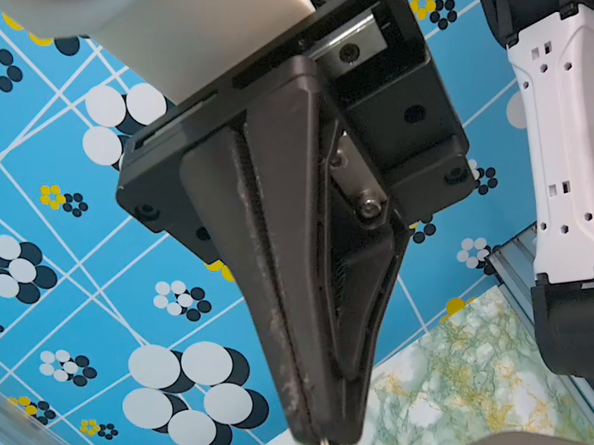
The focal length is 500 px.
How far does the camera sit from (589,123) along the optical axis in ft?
1.155

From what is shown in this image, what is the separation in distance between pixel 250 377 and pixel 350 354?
0.705 meters

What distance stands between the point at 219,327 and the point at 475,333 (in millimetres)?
373

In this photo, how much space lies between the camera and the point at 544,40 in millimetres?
376

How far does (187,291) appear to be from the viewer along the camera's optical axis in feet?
2.416

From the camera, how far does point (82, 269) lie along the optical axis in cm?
72.6

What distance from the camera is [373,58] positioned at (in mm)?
140

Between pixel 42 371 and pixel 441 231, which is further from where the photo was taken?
pixel 42 371

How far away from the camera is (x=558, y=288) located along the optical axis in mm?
353

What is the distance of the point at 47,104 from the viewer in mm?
632

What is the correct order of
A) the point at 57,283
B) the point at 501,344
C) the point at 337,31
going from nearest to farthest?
1. the point at 337,31
2. the point at 501,344
3. the point at 57,283

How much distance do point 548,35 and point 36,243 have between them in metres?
0.656

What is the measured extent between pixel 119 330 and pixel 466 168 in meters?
0.708

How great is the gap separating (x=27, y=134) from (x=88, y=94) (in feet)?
0.301

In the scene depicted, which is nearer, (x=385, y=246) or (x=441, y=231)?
(x=385, y=246)

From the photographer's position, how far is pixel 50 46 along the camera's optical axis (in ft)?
1.985

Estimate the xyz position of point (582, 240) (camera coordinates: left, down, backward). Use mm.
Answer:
(-203, 12, -343)

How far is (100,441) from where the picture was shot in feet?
2.729

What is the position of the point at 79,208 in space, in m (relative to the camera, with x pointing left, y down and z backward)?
(0.286, -0.017, -0.689)

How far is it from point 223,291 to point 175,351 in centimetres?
12.9

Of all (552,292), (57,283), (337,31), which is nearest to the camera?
(337,31)

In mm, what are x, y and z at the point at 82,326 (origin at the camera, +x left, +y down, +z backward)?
(319, 146, -768)

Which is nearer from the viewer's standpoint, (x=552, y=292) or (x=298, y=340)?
(x=298, y=340)
